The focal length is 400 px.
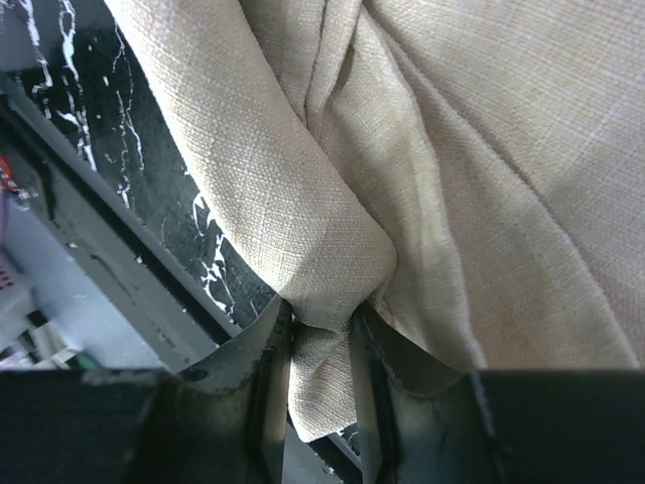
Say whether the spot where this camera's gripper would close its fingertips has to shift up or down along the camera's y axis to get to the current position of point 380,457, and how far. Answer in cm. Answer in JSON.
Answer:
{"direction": "down", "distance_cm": 2.0}

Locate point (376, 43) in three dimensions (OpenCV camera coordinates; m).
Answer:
(0.013, -0.053, 0.102)

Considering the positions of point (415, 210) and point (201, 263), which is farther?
point (201, 263)

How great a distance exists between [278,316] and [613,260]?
3.35 inches

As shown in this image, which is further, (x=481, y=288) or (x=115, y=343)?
(x=115, y=343)

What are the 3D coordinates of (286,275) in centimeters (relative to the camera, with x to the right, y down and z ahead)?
(-1.2, 0.9, 11.7)

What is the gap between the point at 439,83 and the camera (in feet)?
0.325

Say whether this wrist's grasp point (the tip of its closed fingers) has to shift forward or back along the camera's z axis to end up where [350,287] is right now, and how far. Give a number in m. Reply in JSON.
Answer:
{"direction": "back", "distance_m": 0.032}

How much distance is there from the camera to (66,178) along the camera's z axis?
292mm

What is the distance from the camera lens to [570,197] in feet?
0.304

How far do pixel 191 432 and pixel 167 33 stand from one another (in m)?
0.092

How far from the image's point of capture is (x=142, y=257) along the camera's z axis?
28.1cm

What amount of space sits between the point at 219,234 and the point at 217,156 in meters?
0.100

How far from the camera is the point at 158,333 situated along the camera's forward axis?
0.331 metres

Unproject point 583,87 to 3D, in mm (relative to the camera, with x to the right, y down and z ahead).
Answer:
(54, -33, 82)

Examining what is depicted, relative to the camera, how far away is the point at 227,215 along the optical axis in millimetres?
114

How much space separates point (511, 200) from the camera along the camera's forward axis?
10.2 centimetres

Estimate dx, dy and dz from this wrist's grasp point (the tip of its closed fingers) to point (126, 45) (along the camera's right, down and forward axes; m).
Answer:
(-0.086, -0.107, 0.021)

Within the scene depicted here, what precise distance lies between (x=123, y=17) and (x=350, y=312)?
0.102 metres

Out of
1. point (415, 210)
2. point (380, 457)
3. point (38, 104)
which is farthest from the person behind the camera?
point (38, 104)

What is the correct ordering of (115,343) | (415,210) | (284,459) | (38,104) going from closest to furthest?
(415,210) < (38,104) < (284,459) < (115,343)

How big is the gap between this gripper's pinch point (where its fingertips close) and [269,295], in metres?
0.059

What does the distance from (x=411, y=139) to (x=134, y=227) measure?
22.2cm

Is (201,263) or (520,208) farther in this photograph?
(201,263)

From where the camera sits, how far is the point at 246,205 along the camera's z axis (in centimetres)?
11.1

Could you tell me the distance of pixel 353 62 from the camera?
0.354 feet
